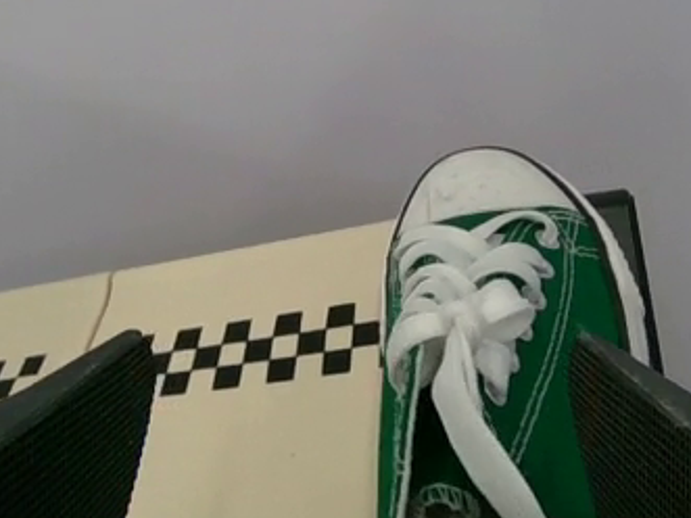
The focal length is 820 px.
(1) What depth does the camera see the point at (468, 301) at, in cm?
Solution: 20.5
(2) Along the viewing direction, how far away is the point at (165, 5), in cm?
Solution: 46.3
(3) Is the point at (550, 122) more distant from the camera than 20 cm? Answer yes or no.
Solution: yes
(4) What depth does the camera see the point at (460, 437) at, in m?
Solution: 0.181
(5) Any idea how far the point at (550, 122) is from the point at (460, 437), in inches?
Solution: 13.7
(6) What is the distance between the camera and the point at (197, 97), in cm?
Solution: 50.1
